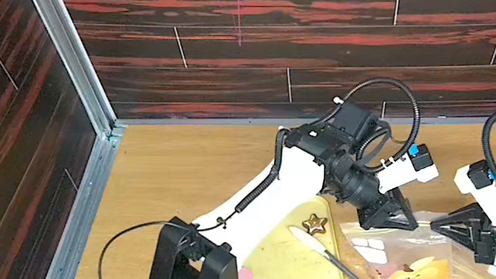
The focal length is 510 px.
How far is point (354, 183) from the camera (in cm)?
74.4
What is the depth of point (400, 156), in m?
0.747
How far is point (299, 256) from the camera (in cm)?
99.0
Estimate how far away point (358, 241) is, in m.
0.851
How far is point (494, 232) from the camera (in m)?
0.742
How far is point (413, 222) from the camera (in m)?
0.805
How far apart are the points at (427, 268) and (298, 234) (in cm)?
25.9
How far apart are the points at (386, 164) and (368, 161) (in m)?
0.032
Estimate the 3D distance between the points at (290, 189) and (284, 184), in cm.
1.0
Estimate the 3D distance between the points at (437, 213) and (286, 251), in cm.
33.6
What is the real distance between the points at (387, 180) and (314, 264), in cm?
29.8
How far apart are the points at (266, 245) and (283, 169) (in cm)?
41.2
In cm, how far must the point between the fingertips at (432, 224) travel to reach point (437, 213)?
3.0
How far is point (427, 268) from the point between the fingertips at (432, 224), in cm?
10.2
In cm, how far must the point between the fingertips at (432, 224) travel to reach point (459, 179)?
11.4
